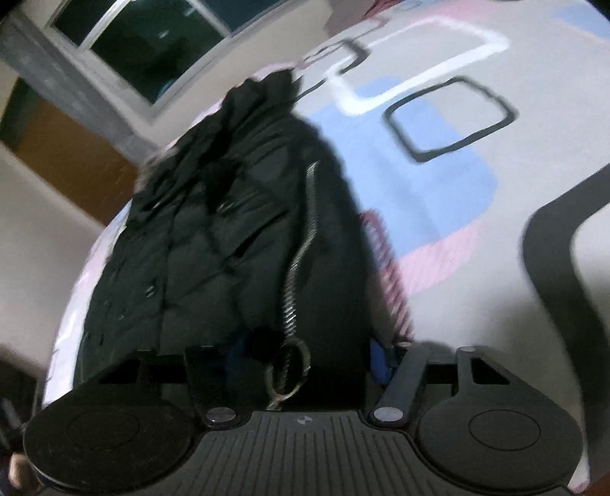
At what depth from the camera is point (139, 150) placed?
1.724 m

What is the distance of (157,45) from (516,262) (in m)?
2.277

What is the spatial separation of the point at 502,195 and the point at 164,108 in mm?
2234

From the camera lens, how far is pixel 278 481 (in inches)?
1.59

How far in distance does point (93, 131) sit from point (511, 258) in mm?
2363

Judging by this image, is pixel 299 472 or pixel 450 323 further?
pixel 450 323

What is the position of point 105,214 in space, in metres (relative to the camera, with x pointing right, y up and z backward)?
(-1.883, 0.472, -2.136)

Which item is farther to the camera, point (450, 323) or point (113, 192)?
point (113, 192)

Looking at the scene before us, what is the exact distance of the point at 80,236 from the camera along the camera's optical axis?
202.3 centimetres

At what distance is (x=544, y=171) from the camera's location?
12.9cm

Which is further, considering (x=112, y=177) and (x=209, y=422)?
(x=112, y=177)

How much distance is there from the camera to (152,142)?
5.963 ft

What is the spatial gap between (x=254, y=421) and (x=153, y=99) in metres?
2.312

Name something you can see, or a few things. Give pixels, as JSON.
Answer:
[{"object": "jacket", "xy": [260, 229]}, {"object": "dark window", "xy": [145, 45]}, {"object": "wooden door", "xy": [64, 152]}]

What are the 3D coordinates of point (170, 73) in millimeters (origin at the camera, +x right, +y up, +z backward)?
(-982, 1371, -1525)

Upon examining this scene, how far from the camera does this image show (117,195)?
80.06 inches

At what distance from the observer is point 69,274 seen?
5.869 feet

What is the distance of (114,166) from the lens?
1.832 m
